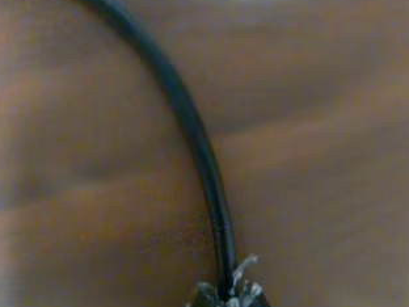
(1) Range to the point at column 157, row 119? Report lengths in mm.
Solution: Roughly 100 mm.
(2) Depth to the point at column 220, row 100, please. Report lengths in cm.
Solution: The depth is 10.2 cm.
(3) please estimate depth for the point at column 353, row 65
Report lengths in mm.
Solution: About 104 mm from the camera.
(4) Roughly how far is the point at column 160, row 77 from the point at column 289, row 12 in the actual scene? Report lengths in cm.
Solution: It's about 3.5 cm.
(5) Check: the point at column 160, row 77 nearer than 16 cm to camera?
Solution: Yep.
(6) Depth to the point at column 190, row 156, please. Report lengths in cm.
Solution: I'd say 10.0 cm.
